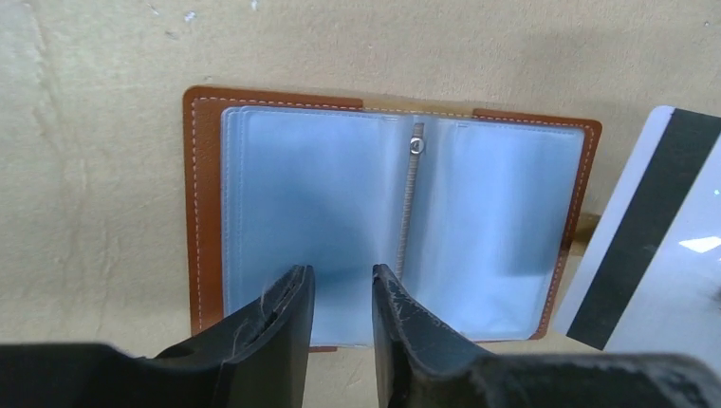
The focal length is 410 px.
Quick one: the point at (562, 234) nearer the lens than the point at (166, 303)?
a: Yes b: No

b: No

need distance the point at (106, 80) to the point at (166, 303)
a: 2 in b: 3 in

b: 3 in

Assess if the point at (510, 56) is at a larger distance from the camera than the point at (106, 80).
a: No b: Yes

b: Yes

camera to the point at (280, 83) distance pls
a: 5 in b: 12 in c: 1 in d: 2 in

a: 5 in

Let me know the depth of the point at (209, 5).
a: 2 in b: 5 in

b: 5 in

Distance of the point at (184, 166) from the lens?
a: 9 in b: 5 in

b: 5 in

